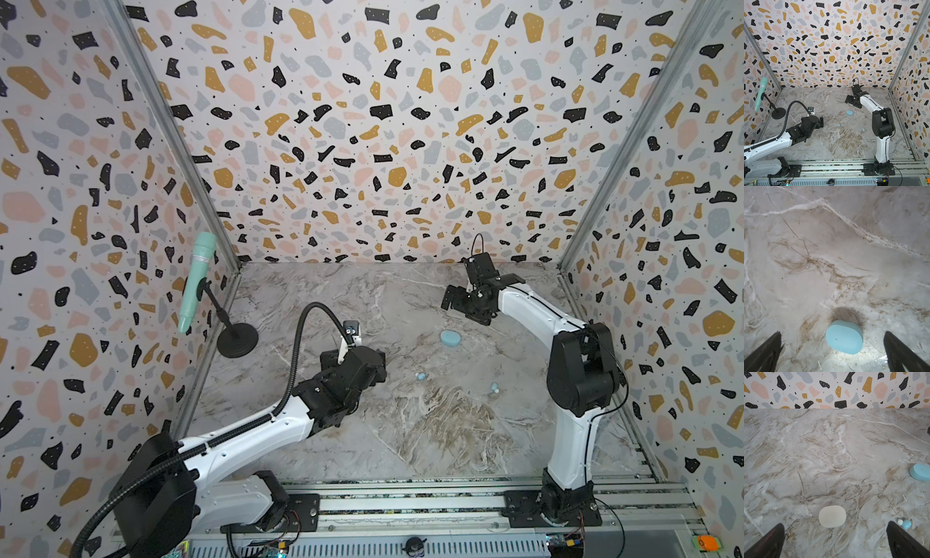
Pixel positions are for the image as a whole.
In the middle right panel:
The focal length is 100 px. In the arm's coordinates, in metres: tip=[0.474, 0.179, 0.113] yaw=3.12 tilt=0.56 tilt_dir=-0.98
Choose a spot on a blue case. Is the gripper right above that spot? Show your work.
Blue case: at (844, 337)
Spot straight below the gripper: (850, 308)
Offset right in the image ≈ -0.005 m
Offset up in the image ≈ -0.036 m
Image right, in the arm's axes = (cos(yaw), sin(yaw)) = (cos(3.12), sin(3.12)) = (-1.000, 0.022)
Image up, in the arm's axes = (-sin(yaw), cos(yaw)) = (-0.022, -1.000)
Move = offset right · image right + offset up · image up = -0.005 · (-1.000, 0.022) + (-0.036) · (-0.022, -1.000) = (0.006, 0.036) m
Target = tip + move = (0.474, 0.179) + (0.006, 0.036) = (0.480, 0.215) m
Length of the move = √(0.006² + 0.036²) = 0.036 m
Lined up (within 0.02 m)? 0.036 ≥ 0.02, so no
